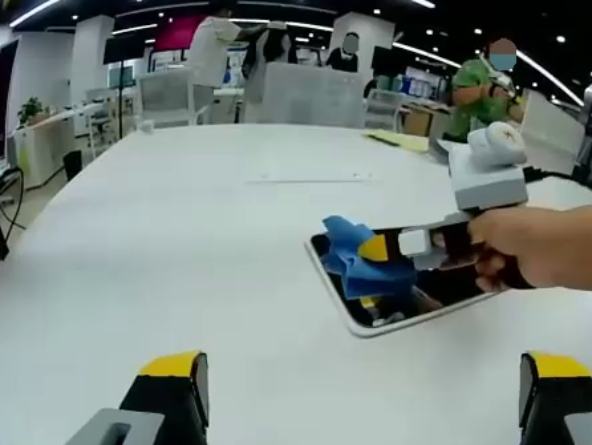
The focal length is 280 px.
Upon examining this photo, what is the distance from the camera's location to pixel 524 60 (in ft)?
11.031

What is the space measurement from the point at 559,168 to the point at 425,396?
1495 mm

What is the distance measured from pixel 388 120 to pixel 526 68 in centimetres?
420.3

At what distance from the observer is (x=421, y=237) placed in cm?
22.6

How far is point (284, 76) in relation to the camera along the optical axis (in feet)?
3.432

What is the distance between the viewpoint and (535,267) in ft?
0.501

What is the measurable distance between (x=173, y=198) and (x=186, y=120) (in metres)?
1.621

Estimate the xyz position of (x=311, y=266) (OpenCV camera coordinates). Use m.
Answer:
(0.017, 0.050, 0.316)

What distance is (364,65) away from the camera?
486.4cm

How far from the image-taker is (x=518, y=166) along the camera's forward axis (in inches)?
6.96

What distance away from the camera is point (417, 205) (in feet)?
1.597

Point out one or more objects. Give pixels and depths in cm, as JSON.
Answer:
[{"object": "white table", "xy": [154, 266], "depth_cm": 29.8}]

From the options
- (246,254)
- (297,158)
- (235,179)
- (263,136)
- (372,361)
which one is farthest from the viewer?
(263,136)

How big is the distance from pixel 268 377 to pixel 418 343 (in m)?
0.136

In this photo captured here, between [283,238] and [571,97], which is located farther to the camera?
[571,97]

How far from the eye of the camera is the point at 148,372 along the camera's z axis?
84 mm

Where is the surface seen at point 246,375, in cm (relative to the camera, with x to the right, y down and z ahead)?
(-4.4, 11.6, 19.3)

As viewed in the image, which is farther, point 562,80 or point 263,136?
point 562,80
